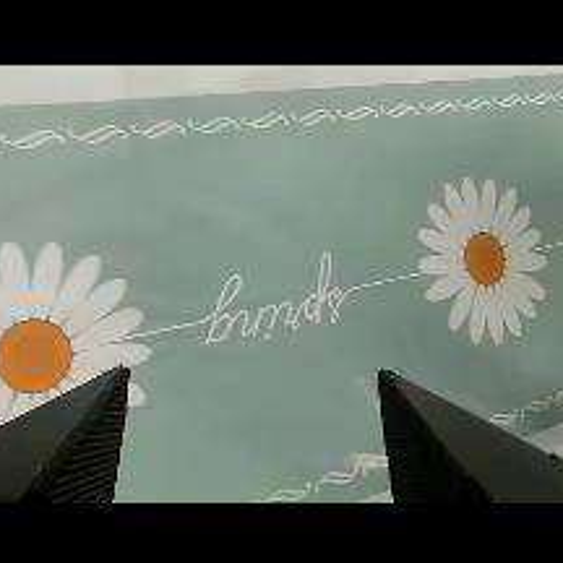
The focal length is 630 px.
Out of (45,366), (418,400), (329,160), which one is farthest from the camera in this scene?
(329,160)

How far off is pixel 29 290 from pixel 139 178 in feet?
0.282

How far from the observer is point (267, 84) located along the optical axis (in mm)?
392

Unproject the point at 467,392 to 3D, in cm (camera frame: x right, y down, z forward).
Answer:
(12.8, 7.6, 43.2)

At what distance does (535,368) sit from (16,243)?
14.27 inches

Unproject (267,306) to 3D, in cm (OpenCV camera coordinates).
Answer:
(-0.9, 1.5, 37.3)

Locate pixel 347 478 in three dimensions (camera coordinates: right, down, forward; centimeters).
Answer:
(4.1, 12.1, 38.3)

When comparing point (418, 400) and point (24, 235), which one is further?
point (24, 235)

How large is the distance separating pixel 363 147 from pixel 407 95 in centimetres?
5.7

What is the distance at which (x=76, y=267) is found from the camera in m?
0.328

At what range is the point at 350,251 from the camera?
40.3cm

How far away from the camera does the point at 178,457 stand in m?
0.339

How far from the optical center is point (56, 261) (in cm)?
32.3

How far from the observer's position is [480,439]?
8.8 cm

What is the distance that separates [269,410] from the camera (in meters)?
0.366

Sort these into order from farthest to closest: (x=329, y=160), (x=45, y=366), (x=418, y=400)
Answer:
(x=329, y=160) > (x=45, y=366) > (x=418, y=400)

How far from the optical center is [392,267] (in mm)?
415

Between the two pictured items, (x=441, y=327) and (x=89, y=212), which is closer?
(x=89, y=212)

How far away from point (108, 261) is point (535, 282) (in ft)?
1.026

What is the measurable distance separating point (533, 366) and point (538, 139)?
0.174m

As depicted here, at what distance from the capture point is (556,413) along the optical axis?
468mm

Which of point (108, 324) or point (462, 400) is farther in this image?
point (462, 400)

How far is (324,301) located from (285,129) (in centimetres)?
11.0
